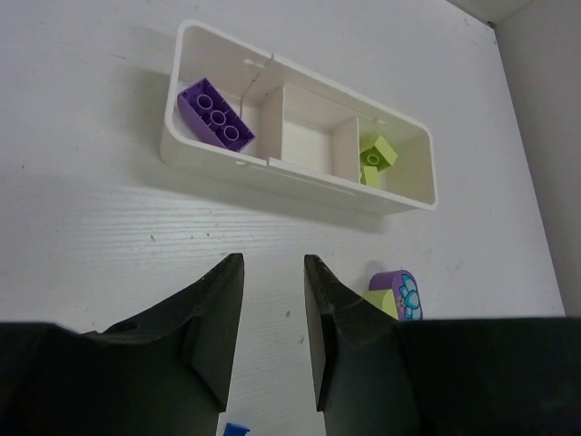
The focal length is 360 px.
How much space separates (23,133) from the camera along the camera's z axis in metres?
0.23

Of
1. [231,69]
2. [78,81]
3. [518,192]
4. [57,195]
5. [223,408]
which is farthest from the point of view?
[518,192]

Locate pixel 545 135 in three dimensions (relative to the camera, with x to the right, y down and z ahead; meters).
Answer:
(0.484, -0.167, 0.673)

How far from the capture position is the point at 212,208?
294 mm

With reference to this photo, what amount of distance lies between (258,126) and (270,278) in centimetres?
14.0

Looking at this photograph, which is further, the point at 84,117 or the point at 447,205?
the point at 447,205

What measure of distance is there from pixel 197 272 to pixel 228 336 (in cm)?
16.7

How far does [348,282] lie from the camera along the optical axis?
357 millimetres

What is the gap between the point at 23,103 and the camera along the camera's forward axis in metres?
0.24

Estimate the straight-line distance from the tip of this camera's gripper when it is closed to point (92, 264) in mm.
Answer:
157

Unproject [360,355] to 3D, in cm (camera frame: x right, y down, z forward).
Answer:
(0.9, 1.7, 4.7)

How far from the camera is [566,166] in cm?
64.3

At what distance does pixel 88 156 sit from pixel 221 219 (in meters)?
0.11

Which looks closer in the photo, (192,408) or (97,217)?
(192,408)

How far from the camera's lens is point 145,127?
0.28 meters

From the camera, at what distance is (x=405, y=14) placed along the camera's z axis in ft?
1.75

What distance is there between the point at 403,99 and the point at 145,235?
1.257ft

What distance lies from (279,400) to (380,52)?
17.29 inches

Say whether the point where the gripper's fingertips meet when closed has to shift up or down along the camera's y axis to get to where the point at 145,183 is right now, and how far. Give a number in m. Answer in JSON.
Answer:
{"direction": "up", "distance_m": 0.046}

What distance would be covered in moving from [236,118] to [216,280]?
21.4 centimetres

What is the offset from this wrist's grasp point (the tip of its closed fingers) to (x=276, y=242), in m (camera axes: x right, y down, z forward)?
(-0.009, 0.001, 0.172)

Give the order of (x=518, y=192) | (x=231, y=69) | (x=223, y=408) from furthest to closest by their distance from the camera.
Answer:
(x=518, y=192)
(x=231, y=69)
(x=223, y=408)

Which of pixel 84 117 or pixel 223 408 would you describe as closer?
pixel 223 408

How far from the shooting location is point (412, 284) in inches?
14.25

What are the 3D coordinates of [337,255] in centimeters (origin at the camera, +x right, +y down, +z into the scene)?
(4.5, 3.3, 35.7)

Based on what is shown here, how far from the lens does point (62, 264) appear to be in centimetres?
22.8

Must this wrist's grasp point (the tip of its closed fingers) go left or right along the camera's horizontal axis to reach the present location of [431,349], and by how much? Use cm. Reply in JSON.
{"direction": "right", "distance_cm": 1.9}
